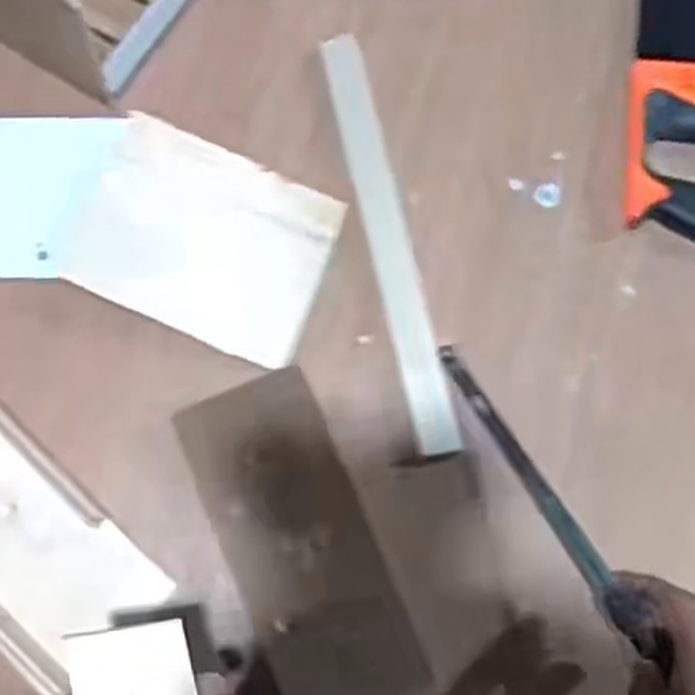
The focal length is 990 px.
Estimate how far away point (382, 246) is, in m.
0.688
